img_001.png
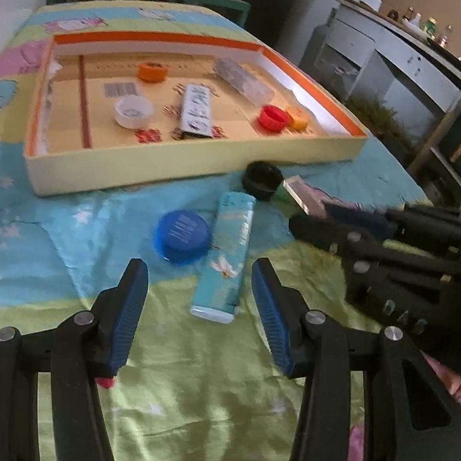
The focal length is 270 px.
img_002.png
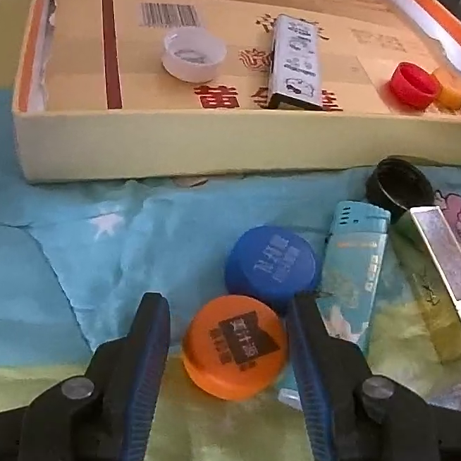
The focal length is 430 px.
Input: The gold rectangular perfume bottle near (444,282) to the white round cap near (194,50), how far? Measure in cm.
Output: Approx. 15.4 centimeters.
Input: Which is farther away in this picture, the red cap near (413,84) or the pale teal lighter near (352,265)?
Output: The red cap.
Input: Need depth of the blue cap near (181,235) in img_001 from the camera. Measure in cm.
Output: Approx. 14.2 centimeters.
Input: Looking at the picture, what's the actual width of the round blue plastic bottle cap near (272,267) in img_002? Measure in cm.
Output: Approx. 3.0 centimeters.
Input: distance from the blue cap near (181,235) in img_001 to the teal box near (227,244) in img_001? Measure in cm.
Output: Approx. 2.6 centimeters.
